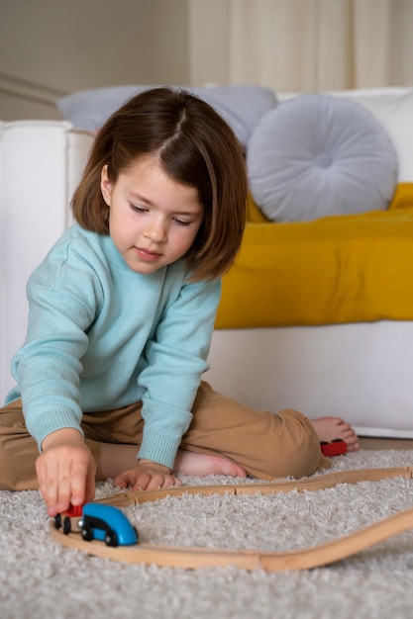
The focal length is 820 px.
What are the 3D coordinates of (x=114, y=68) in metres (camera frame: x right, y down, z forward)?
(-0.38, -1.00, 3.41)

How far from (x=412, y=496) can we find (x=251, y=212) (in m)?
1.25

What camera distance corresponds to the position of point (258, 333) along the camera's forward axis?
1.66 meters

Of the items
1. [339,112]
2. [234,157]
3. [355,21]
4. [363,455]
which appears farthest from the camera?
[355,21]

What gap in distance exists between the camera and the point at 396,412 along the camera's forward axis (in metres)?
1.55

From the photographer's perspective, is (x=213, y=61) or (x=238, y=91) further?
(x=213, y=61)

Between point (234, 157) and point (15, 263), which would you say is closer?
point (234, 157)

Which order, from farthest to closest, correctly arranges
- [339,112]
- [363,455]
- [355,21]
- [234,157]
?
[355,21], [339,112], [363,455], [234,157]

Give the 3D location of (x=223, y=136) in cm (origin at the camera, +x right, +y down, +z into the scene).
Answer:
(2, -23, 110)

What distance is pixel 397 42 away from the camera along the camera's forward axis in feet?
11.4

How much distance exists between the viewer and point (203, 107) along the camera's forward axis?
3.65ft

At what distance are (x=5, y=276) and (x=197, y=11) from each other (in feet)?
9.09

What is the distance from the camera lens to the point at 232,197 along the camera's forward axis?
1103 mm

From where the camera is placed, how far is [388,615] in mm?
604

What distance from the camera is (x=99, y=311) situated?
1143 mm

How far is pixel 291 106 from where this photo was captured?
221 cm

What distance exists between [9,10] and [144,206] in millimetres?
2010

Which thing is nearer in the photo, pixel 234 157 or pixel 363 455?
pixel 234 157

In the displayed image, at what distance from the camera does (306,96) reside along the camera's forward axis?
2.23 metres

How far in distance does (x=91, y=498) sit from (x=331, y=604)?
0.99 ft

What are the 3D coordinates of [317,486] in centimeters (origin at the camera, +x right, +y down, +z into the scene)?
(14, 23, 105)

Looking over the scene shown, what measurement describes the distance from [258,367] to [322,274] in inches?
8.9

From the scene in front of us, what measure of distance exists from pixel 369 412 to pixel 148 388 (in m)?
0.53
